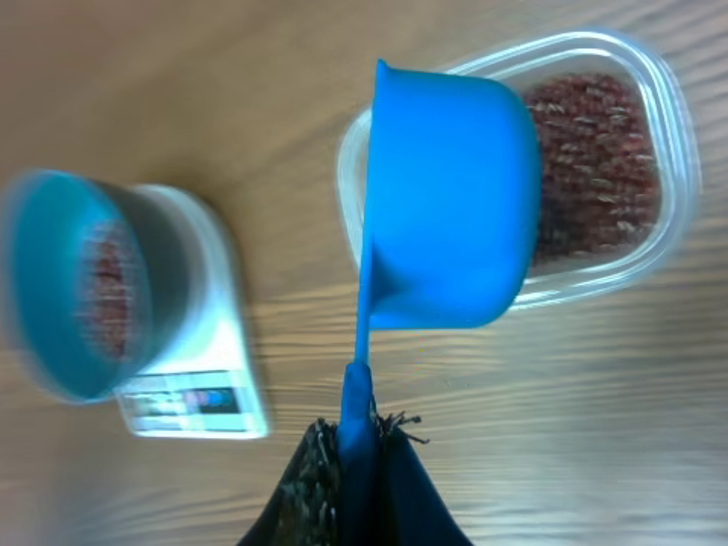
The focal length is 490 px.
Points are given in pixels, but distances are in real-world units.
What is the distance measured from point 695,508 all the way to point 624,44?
249mm

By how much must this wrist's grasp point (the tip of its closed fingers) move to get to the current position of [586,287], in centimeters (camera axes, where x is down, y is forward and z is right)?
(-2.8, 13.0, 10.2)

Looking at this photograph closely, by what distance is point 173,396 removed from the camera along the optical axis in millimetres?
429

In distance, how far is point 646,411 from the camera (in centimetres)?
27.5

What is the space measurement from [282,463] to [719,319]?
12.75 inches

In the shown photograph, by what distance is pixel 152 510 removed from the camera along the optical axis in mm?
493

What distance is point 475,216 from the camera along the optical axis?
12.8cm

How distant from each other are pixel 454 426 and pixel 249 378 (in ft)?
0.542

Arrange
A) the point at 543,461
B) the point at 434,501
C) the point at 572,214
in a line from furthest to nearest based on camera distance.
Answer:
the point at 543,461, the point at 572,214, the point at 434,501

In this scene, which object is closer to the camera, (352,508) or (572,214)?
(352,508)

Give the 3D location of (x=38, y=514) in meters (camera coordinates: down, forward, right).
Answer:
(0.293, 0.597, -0.394)

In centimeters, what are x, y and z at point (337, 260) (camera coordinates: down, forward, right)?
(-0.9, 35.8, -1.9)

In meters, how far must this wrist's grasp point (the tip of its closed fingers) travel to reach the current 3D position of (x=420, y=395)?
0.253

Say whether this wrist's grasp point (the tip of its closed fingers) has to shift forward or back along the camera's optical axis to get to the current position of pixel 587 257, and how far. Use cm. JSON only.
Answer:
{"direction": "forward", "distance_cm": 14.9}

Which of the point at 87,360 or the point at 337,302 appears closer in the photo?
the point at 337,302

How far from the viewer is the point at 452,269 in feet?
0.431

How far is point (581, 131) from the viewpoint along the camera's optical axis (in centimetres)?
23.8

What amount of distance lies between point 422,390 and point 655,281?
0.160 meters

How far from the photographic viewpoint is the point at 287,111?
362 mm

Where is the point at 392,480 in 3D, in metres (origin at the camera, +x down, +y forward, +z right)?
(0.029, 0.069, 0.004)

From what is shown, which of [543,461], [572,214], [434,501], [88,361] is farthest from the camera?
[88,361]

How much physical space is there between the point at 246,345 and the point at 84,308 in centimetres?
14.9

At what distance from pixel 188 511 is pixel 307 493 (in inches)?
18.73

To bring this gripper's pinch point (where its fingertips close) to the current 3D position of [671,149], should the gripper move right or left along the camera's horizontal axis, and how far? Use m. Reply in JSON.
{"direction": "right", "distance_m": 0.132}

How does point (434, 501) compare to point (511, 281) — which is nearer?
point (434, 501)

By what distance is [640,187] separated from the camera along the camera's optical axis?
0.735 feet

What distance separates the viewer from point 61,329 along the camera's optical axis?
40.7 cm
